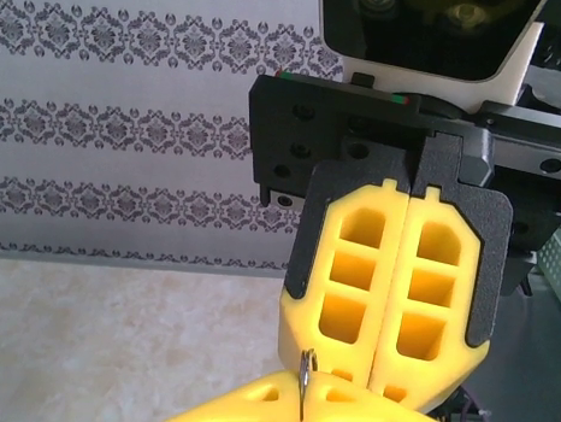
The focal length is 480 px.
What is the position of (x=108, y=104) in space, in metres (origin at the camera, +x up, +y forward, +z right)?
(0.153, 0.692, -0.246)

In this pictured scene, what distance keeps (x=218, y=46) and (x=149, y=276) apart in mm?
364

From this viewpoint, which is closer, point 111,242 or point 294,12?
point 294,12

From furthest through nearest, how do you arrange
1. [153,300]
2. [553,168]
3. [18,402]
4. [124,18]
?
[153,300] > [124,18] > [18,402] > [553,168]

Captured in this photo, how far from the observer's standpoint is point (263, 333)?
67.1cm

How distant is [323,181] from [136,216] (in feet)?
2.369

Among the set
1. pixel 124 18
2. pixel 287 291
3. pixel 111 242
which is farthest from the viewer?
pixel 111 242

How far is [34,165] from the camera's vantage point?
29.72 inches

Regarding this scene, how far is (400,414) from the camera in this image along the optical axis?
0.237 ft

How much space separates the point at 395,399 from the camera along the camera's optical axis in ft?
0.362

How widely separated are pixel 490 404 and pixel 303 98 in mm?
596

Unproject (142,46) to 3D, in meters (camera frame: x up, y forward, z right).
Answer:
(0.219, 0.644, -0.184)

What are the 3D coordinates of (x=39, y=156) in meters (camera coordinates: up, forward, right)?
(0.084, 0.745, -0.373)

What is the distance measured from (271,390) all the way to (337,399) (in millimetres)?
12

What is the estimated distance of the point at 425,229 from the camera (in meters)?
0.122

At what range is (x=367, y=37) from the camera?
0.120 metres

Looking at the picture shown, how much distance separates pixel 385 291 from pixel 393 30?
0.063 meters

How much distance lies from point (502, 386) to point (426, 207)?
0.606 meters

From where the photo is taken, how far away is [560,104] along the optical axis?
32.4 cm

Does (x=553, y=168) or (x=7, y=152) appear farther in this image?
(x=7, y=152)

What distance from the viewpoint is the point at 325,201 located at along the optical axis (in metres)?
0.124

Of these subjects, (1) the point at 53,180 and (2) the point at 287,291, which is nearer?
(2) the point at 287,291

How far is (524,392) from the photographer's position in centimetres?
61.0
